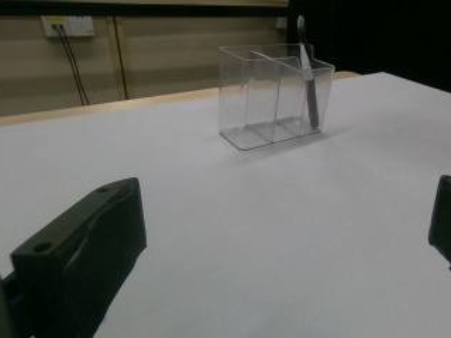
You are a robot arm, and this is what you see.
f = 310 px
Input: Give me the depth of the organizer @ (274,90). Tell me briefly.
Output: The organizer @ (274,90) has a depth from the camera of 32.4 cm.
Input: Measured side to side, is the organizer @ (274,90) larger than 7.9 cm?
Output: Yes.
